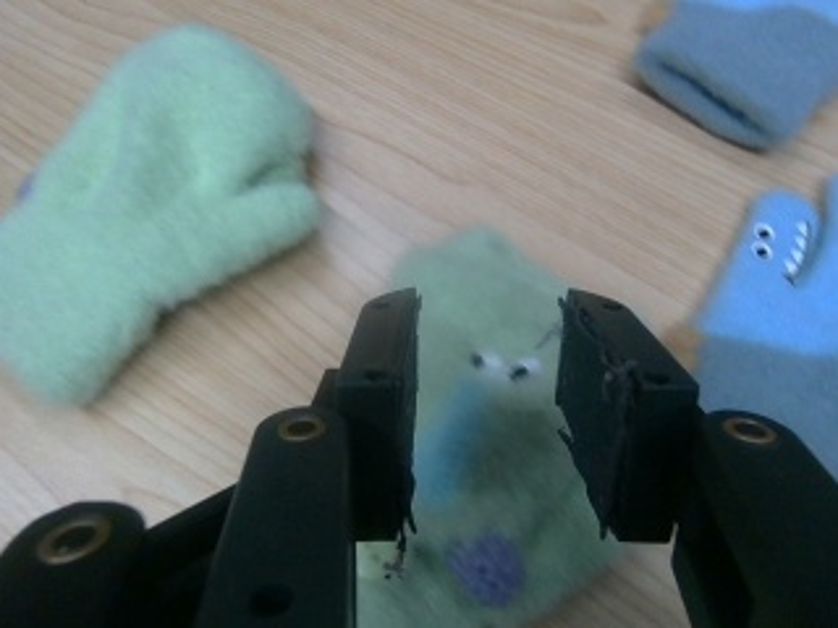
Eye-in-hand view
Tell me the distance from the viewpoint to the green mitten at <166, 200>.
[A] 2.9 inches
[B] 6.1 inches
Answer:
[B] 6.1 inches
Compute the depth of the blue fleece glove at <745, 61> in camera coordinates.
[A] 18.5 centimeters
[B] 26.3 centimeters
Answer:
[A] 18.5 centimeters
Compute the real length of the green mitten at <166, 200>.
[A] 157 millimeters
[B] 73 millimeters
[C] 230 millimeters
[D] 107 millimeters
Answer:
[D] 107 millimeters
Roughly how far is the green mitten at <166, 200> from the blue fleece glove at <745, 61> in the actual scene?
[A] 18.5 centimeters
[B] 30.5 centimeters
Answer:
[A] 18.5 centimeters
